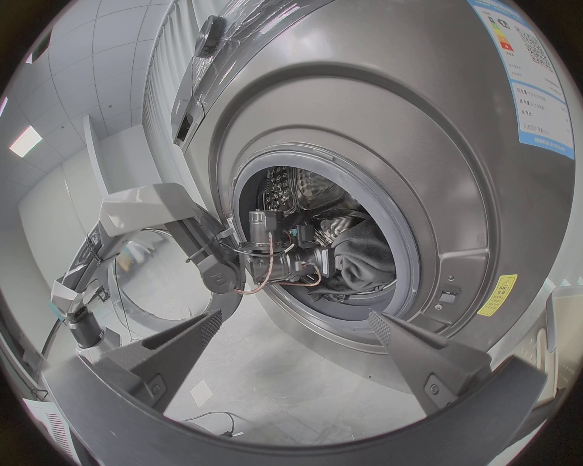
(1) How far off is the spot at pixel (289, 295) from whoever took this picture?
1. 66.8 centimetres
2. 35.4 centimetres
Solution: 2
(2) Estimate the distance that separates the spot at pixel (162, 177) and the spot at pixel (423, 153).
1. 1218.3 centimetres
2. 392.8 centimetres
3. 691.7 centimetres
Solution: 2
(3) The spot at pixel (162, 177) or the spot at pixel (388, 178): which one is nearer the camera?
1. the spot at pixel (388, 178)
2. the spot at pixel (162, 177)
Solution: 1
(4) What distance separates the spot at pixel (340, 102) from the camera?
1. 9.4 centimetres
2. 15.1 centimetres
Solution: 1
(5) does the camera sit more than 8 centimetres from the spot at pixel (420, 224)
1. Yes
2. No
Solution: 1
